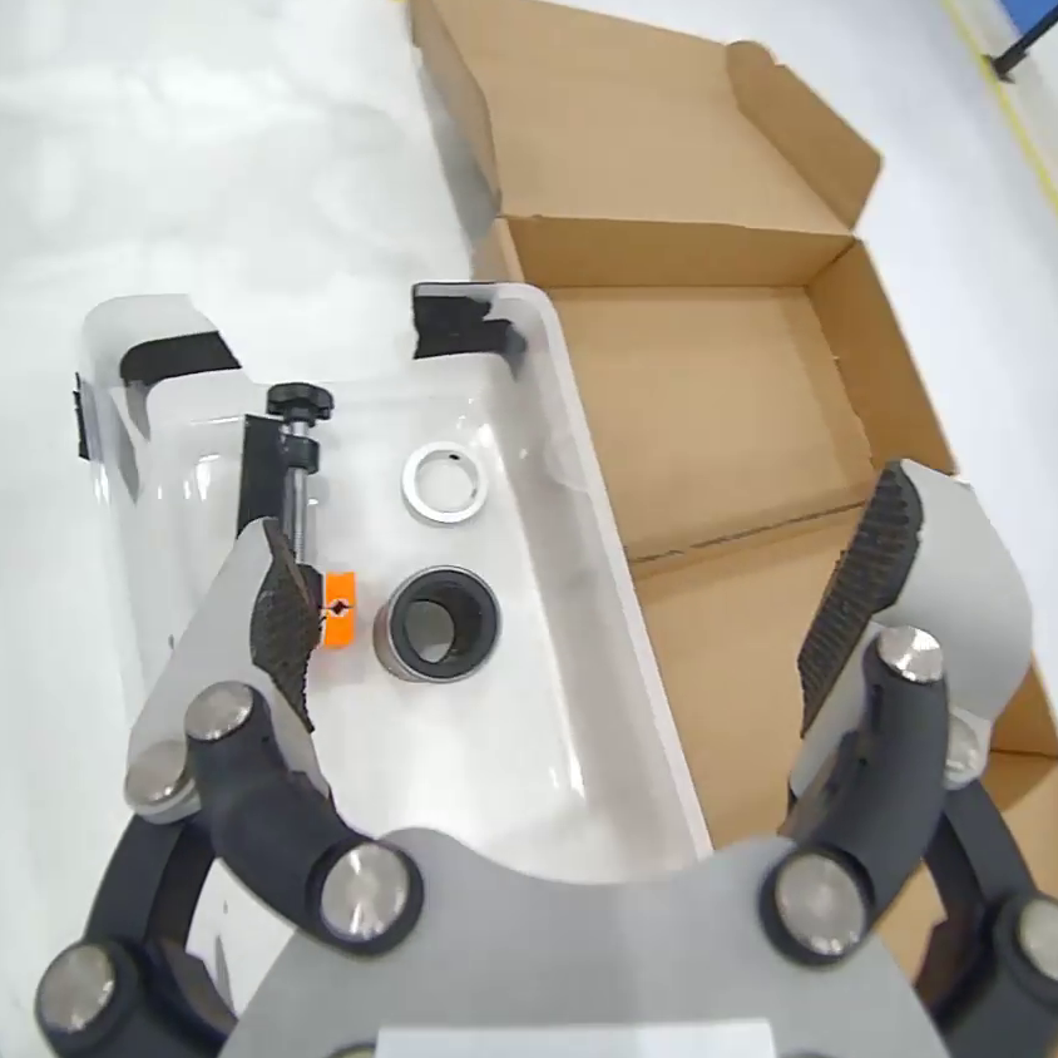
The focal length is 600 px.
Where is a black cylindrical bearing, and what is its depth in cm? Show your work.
Pixel: (470, 607)
Endpoints: (374, 624), (499, 624)
Span in pixels = 499 − 374 = 125 px
True span ≈ 6.1 cm
Depth = focal length × true span / span in pixels = 600 × 6.1 / 125 = 29.3 cm
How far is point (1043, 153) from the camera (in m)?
2.207
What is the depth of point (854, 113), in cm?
176.5
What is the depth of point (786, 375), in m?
0.490
